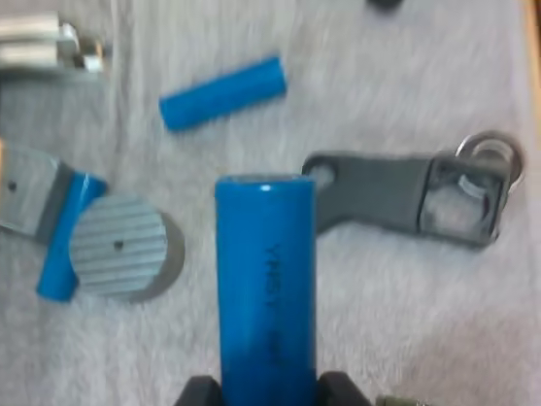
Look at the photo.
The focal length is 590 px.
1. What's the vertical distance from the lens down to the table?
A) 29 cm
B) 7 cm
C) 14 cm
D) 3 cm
A
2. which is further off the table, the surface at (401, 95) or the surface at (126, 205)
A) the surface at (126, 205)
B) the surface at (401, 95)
A
